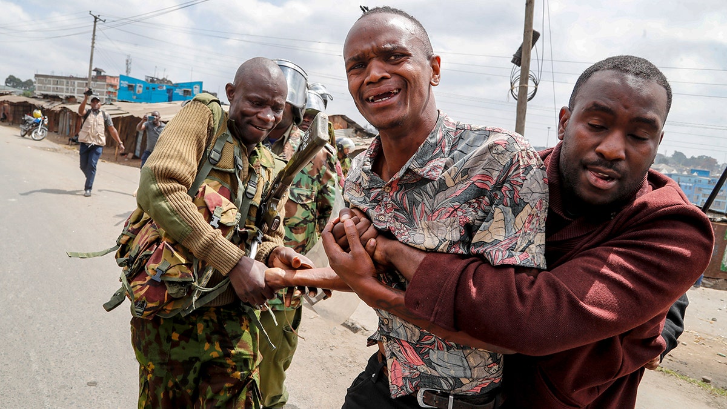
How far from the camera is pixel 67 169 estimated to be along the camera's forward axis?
42.2 ft

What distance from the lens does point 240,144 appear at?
2357 millimetres

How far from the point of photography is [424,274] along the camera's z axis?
124 cm

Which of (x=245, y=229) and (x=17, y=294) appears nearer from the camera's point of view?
(x=245, y=229)

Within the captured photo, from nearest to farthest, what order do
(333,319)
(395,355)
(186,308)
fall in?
(395,355), (186,308), (333,319)

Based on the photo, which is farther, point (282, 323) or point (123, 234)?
point (282, 323)

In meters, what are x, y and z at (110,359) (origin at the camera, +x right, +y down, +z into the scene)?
(-1.92, 1.18, 3.63)

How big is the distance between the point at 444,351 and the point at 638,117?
0.81 meters

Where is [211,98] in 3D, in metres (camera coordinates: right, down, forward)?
(-0.71, -0.50, 2.23)

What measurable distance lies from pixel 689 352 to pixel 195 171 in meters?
5.80

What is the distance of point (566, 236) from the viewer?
1.27m

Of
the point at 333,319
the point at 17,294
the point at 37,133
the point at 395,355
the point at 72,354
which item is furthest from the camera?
the point at 37,133

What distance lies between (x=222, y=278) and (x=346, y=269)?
1021 mm

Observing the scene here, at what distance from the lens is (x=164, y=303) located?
2.05 meters

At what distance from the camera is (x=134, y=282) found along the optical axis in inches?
81.6

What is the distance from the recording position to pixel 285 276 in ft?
6.83

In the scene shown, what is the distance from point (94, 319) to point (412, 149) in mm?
3956

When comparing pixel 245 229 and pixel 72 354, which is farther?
pixel 72 354

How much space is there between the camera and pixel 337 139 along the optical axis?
559 centimetres

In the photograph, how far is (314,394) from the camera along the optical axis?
3469 mm

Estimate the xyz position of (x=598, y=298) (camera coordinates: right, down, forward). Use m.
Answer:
(0.53, 0.21, 1.07)

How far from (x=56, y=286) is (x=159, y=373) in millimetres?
3449

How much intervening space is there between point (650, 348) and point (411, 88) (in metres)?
0.97
